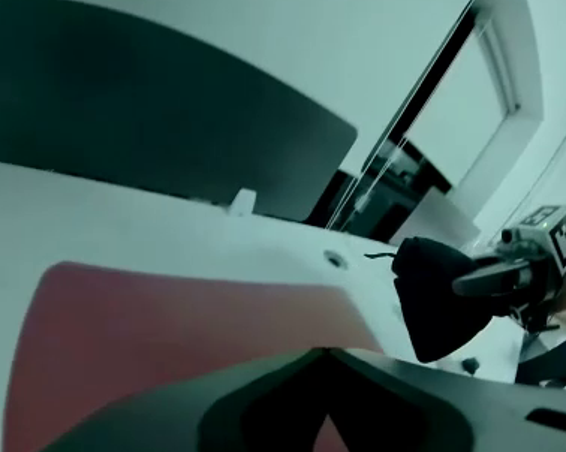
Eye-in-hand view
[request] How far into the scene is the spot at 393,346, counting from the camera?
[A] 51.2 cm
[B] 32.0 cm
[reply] B
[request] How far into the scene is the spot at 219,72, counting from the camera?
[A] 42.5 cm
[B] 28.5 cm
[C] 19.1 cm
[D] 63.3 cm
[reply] B
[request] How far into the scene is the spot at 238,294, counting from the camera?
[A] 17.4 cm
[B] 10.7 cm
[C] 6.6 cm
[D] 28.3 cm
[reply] D
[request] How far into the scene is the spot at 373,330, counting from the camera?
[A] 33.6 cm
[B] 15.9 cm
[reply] A
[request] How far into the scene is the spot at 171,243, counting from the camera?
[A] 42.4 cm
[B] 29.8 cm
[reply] B
